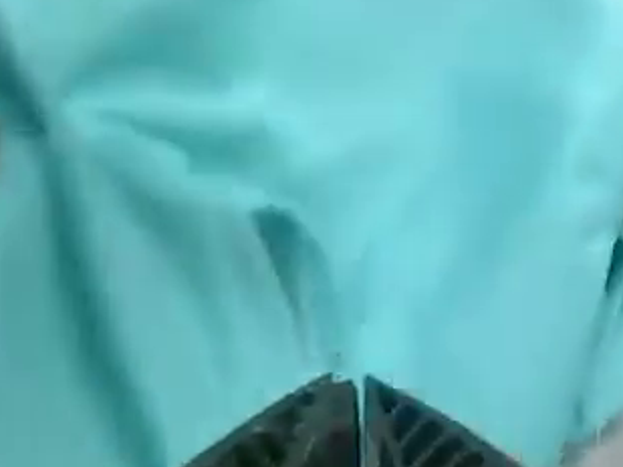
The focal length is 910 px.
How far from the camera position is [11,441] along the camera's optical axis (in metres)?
0.199

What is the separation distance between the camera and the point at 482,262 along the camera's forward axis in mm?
230

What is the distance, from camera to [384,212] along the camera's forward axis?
0.227 metres

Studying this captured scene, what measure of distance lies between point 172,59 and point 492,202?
0.283ft

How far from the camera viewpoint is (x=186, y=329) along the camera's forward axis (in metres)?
0.211

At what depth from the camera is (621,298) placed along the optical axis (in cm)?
23.7

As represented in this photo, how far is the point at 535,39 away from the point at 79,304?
13.6 cm

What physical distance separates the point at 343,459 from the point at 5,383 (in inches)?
4.08

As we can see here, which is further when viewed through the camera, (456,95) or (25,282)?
(456,95)

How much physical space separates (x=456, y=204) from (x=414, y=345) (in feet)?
0.125

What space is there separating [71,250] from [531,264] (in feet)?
0.367

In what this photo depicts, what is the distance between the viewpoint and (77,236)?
21.0cm

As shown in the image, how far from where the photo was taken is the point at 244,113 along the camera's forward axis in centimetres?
22.4

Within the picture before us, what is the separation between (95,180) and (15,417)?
2.14 inches

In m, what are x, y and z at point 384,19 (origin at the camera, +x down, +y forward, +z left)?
(-0.055, 0.237, -0.019)

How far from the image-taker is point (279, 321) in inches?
8.50

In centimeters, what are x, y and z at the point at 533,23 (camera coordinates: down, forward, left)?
(-5.7, 24.8, -6.0)

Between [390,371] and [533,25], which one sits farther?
[533,25]

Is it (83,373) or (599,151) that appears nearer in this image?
(83,373)

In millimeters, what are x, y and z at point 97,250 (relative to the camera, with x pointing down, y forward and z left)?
(4, 211, 47)

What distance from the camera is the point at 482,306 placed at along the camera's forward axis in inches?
8.95
